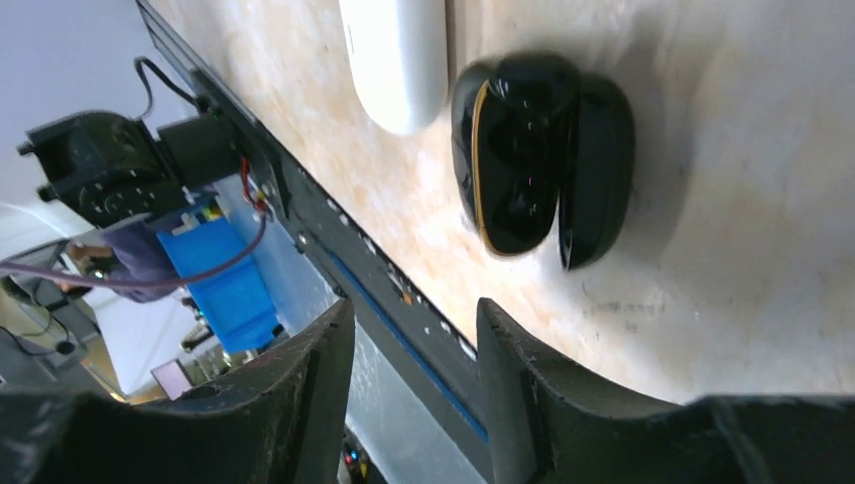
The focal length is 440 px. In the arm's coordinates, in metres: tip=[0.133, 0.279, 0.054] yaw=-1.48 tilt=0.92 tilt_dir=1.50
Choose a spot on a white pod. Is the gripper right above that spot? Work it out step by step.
White pod: at (393, 27)
Going straight down, the gripper lands at: (505, 251)
Gap right in the picture ≈ -0.034 m
Gap up in the picture ≈ 0.077 m
Picture right, in the arm's axes = (cos(yaw), sin(yaw)) = (cos(-1.48), sin(-1.48)) = (0.091, -0.996)
Picture up, in the arm's axes = (-sin(yaw), cos(yaw)) = (0.996, 0.091)
Move = gap right × picture right + gap up × picture up = -0.034 × (0.091, -0.996) + 0.077 × (0.996, 0.091) = (0.074, 0.041) m
Target = tip + move = (0.133, 0.279) + (0.074, 0.041) = (0.207, 0.320) m
Distance to move = √(0.074² + 0.041²) = 0.085 m
Lined up (within 0.02 m)? 0.085 ≥ 0.02, so no
